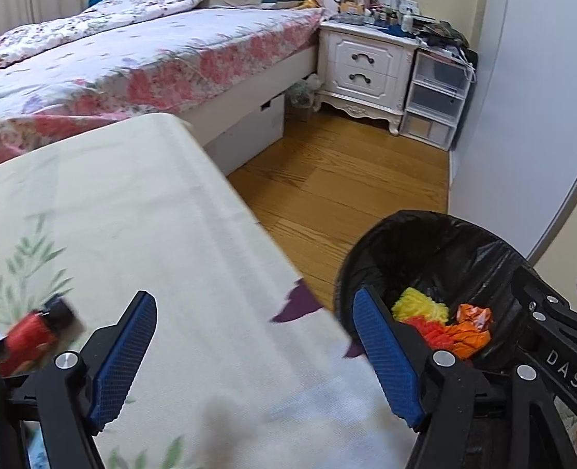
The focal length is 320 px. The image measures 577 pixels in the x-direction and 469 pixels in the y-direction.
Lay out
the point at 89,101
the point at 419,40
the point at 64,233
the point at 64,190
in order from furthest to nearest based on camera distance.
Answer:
the point at 419,40
the point at 89,101
the point at 64,190
the point at 64,233

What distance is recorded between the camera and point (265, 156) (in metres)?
1.412

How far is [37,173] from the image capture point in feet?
0.838

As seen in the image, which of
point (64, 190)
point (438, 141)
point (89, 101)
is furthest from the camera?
point (438, 141)

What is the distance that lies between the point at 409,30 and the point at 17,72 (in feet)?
5.921

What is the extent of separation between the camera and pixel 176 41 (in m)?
0.780

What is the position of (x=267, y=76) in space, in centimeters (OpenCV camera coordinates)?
(-7.5, -65.1, 119.7)

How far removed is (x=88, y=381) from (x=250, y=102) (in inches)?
48.48

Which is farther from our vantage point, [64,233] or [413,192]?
[413,192]

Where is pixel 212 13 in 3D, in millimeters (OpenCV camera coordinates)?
(-359, -1112, 1289)

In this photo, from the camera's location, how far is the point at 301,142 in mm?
1531

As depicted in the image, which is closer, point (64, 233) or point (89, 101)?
point (64, 233)

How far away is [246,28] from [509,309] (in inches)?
46.10

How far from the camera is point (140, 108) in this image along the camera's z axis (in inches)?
25.49

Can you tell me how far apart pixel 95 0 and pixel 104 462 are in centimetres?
344.4

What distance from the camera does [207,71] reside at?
2.777ft

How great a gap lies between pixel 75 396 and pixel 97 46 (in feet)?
3.652

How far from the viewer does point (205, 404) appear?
13.8cm

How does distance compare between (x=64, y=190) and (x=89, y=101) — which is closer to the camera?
(x=64, y=190)

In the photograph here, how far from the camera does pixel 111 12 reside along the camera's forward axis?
1.456m

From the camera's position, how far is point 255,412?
138 mm

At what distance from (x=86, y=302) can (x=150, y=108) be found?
0.651 m

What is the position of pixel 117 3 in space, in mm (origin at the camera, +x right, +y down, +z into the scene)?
(-1179, -1646, 1571)
